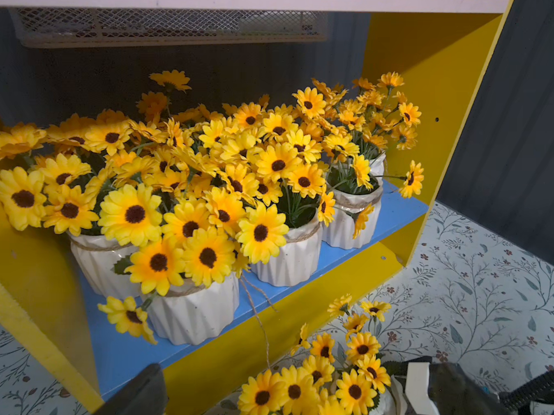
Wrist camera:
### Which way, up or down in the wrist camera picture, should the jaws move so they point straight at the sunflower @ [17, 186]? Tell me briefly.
The gripper should go up.

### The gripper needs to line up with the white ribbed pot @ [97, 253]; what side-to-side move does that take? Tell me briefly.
Looks like 189 mm left.

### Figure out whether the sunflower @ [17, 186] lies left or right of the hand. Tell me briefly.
Confirmed: left.

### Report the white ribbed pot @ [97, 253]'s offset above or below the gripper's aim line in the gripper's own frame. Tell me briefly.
Go 56 mm down.

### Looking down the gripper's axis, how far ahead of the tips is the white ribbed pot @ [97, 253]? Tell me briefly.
Something like 156 mm.

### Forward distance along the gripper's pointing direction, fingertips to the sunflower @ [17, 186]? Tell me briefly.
Roughly 110 mm.

